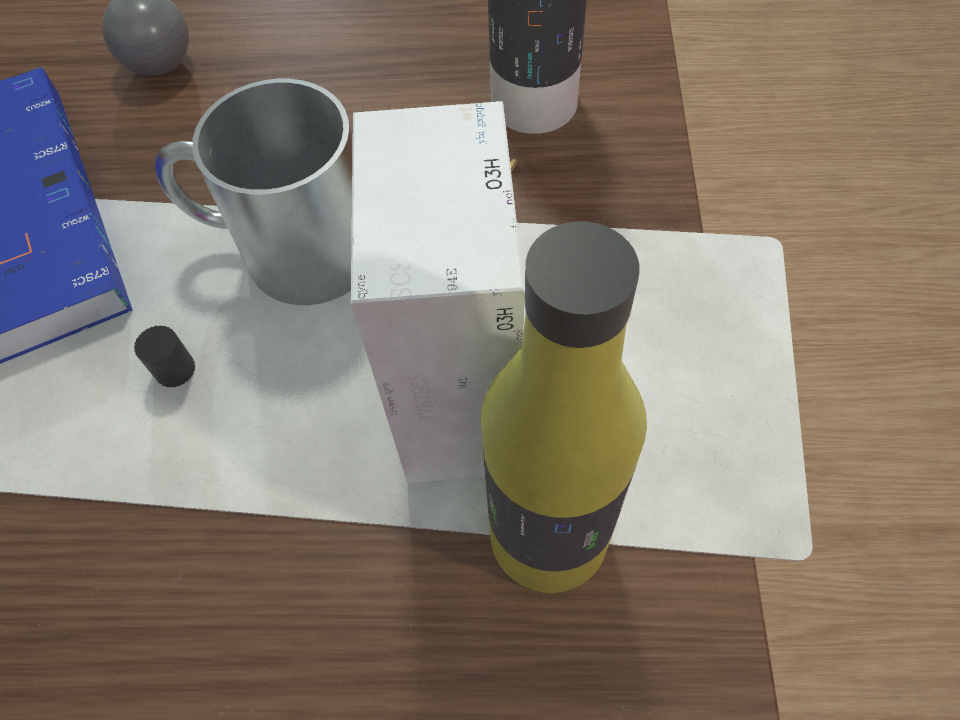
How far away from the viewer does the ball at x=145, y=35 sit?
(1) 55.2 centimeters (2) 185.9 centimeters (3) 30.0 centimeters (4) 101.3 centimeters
1
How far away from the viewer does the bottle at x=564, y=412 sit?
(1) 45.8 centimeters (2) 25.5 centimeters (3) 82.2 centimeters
2
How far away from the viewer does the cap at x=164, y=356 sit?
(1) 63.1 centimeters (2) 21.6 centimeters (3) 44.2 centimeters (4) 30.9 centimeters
3
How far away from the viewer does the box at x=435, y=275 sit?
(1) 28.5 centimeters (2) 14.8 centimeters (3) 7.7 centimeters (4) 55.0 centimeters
1
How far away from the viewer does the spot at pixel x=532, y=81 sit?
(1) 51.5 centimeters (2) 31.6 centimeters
1
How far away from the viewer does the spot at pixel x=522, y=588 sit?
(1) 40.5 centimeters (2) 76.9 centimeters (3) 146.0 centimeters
1
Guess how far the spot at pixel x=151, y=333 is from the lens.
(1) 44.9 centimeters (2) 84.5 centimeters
1
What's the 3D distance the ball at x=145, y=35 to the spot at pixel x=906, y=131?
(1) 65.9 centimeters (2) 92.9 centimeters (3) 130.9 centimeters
3
